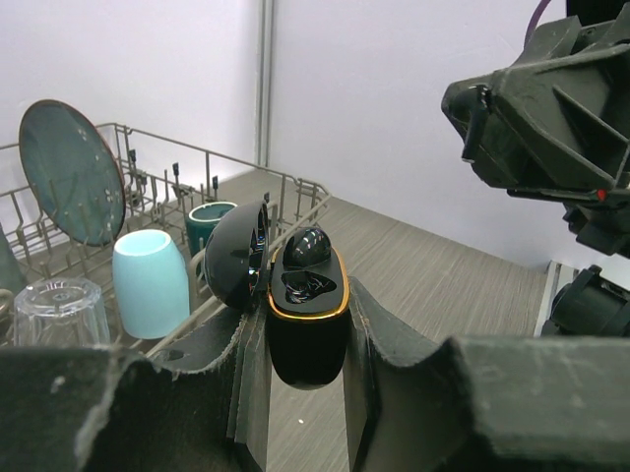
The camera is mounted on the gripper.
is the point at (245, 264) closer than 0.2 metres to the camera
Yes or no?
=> yes
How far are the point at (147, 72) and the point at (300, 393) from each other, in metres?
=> 0.629 metres
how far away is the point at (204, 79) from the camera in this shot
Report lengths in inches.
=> 32.2 inches
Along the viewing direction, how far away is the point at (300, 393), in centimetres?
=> 42.7 centimetres
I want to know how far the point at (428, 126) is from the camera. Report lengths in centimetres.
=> 76.6 centimetres
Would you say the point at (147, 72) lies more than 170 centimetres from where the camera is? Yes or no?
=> no
